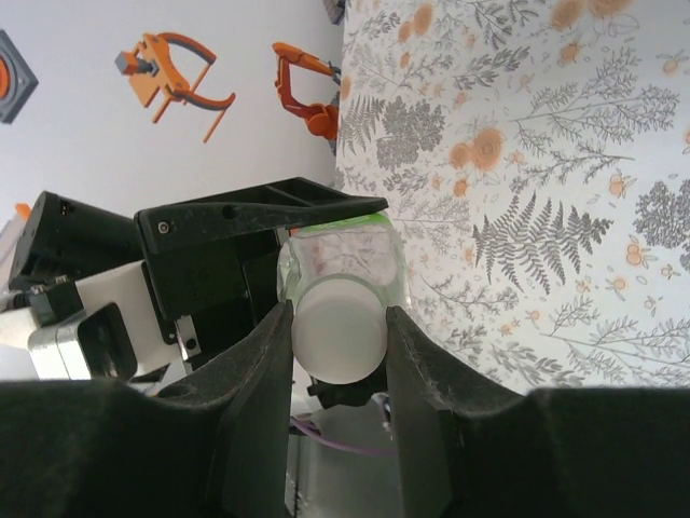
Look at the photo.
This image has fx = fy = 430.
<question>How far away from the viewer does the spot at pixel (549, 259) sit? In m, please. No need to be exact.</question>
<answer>Roughly 0.41 m.</answer>
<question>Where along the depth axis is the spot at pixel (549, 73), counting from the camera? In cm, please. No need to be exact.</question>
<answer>Looks like 40 cm.</answer>
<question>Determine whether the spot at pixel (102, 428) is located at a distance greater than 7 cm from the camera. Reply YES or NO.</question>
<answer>NO</answer>
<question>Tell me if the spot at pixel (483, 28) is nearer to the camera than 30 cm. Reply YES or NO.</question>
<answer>NO</answer>
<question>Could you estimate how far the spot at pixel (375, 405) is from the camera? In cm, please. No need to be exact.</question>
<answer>Approximately 68 cm.</answer>
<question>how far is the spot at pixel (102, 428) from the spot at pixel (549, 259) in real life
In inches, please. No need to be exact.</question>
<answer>That's roughly 17 in.</answer>
